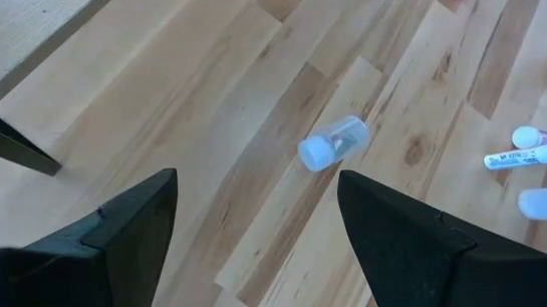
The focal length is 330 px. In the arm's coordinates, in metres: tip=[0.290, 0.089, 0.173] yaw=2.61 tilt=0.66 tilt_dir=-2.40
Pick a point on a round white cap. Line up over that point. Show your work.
Round white cap: pixel (316, 150)
Going straight down, the gripper lands at: (200, 208)
Offset right in the picture ≈ 0.101 m
Offset up in the picture ≈ 0.050 m
Picture right, in the arm's axes = (cos(yaw), sin(yaw)) = (cos(2.61), sin(2.61)) = (-0.862, 0.507)
Picture up, in the arm's axes = (-sin(yaw), cos(yaw)) = (-0.507, -0.862)
Move = offset right × picture right + offset up × picture up = 0.101 × (-0.862, 0.507) + 0.050 × (-0.507, -0.862) = (-0.112, 0.008) m
Target = tip + move = (0.290, 0.089) + (-0.112, 0.008) = (0.178, 0.097) m
Length of the move = √((-0.112)² + 0.008²) = 0.112 m
Lined up before the move (within 0.02 m)? 0.112 ≥ 0.02, so no
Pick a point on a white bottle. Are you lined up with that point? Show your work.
White bottle: pixel (340, 139)
Going straight down, the gripper lands at: (200, 208)
Offset right in the picture ≈ 0.125 m
Offset up in the picture ≈ 0.061 m
Picture right, in the arm's axes = (cos(yaw), sin(yaw)) = (cos(2.61), sin(2.61)) = (-0.862, 0.507)
Picture up, in the arm's axes = (-sin(yaw), cos(yaw)) = (-0.507, -0.862)
Move = offset right × picture right + offset up × picture up = 0.125 × (-0.862, 0.507) + 0.061 × (-0.507, -0.862) = (-0.139, 0.011) m
Target = tip + move = (0.290, 0.089) + (-0.139, 0.011) = (0.151, 0.100) m
Length of the move = √((-0.139)² + 0.011²) = 0.139 m
Lined up (within 0.02 m)? 0.139 ≥ 0.02, so no
